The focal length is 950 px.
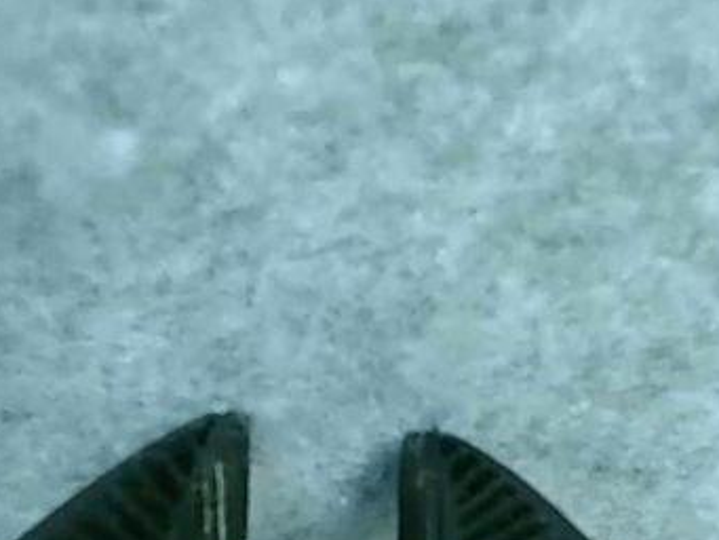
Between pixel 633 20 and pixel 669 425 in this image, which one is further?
pixel 669 425

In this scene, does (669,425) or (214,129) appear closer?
(214,129)

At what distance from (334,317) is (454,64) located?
3.2 cm

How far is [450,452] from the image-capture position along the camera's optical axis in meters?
0.114

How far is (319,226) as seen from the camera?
0.336 feet

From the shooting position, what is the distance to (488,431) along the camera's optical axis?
0.119 metres

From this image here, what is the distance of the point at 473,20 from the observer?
0.301ft

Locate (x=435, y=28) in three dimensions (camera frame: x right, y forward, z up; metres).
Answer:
(0.007, 0.092, 0.023)

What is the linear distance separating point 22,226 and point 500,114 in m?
0.051

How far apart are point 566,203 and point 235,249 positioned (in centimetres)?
3.6

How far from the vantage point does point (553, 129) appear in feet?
0.323

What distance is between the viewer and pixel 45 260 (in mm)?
102

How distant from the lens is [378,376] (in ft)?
0.373

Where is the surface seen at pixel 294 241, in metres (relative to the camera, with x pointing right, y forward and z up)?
(-0.007, 0.103, 0.003)

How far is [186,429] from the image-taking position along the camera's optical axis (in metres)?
0.112

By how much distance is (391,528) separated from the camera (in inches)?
5.02

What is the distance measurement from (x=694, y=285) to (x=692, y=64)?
0.087 ft

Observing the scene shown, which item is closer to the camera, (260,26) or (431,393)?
(260,26)

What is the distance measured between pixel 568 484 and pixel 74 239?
2.75 inches

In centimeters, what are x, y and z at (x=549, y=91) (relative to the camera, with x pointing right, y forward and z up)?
(1.9, 9.6, 1.8)

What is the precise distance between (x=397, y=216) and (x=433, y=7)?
0.074 feet
